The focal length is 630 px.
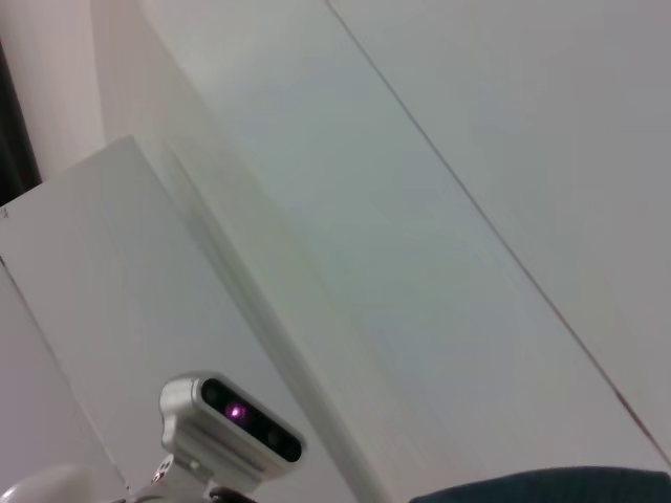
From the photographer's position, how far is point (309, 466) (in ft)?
3.781

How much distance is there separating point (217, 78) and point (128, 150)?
542 millimetres

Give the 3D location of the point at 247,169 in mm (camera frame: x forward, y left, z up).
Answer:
(948, 141, 126)

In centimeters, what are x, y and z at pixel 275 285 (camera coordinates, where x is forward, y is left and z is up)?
(109.1, 11.6, -5.5)

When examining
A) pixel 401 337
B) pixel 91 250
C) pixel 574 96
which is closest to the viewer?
pixel 574 96

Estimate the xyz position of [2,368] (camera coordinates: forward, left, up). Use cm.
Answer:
(121.7, 64.5, -21.8)

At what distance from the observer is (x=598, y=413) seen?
22.27 inches

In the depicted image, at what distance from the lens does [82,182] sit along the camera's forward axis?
132.6 cm

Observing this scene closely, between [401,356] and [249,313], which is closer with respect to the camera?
[401,356]

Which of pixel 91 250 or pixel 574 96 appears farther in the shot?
pixel 91 250

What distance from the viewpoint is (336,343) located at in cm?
98.0

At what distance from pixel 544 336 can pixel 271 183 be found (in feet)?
1.541

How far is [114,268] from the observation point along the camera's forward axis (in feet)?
4.182

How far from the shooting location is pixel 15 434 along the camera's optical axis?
1.181m

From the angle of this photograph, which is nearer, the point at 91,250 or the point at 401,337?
the point at 401,337

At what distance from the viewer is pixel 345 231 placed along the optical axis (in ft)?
2.570

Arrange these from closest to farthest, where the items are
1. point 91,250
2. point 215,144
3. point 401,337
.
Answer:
point 401,337, point 215,144, point 91,250

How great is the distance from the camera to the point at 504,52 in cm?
46.4

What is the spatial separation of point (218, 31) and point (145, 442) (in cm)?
76.0

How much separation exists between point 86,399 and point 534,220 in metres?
0.986

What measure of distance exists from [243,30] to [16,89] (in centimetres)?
190.5

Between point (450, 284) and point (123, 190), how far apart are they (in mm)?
890

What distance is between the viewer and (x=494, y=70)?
0.480m
